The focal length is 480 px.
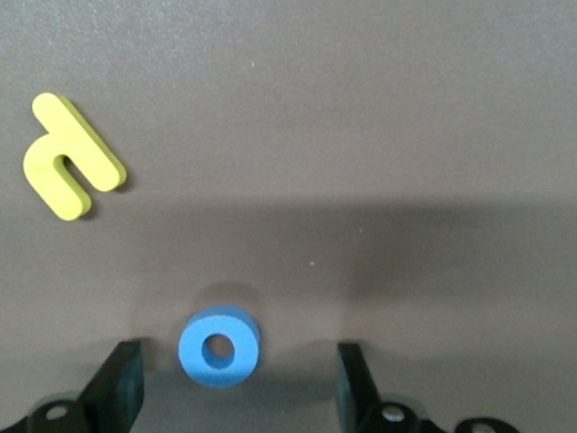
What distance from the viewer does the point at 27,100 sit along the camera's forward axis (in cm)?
14.1

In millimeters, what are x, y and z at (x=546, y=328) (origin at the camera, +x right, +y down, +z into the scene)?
(85, 37, 160)

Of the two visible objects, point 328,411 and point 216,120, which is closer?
point 216,120

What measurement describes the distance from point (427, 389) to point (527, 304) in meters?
0.04

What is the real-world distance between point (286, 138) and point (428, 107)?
0.145 ft

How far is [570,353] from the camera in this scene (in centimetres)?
16.2

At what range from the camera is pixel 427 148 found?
14.7cm

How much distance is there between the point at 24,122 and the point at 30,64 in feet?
0.06

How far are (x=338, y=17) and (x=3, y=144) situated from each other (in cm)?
11.0

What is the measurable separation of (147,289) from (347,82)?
0.298 ft

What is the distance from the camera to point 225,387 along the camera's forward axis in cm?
16.2

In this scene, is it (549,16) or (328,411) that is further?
(328,411)

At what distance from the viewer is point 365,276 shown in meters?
0.15

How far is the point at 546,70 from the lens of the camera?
14.4 cm

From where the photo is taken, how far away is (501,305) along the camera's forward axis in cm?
15.8

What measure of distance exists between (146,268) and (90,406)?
4.6 cm

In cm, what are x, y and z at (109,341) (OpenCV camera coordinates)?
(-5.9, 4.1, 15.7)

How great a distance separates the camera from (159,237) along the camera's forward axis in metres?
0.15

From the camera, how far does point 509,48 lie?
0.14m

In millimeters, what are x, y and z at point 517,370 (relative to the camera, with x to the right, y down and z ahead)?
(76, 51, 163)

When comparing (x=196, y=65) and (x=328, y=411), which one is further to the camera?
(x=328, y=411)
